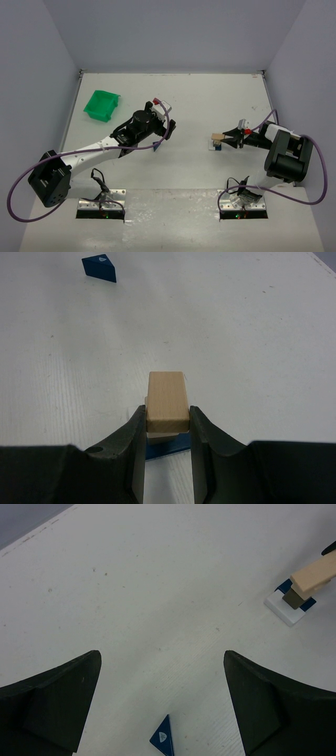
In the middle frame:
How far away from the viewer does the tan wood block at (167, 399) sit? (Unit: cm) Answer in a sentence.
From where the picture was taken, the tan wood block at (167, 399) is about 15 centimeters away.
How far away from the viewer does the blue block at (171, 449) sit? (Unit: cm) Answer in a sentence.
From where the picture was taken, the blue block at (171, 449) is about 22 centimeters away.
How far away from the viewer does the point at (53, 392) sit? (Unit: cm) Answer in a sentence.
From where the picture was taken, the point at (53, 392) is about 24 centimeters away.
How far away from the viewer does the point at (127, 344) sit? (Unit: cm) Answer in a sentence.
From where the picture was taken, the point at (127, 344) is about 29 centimeters away.
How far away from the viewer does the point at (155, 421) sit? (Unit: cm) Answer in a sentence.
From where the picture was taken, the point at (155, 421) is about 14 centimeters away.
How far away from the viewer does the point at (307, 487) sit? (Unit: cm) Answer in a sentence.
From where the picture was taken, the point at (307, 487) is about 3 centimeters away.
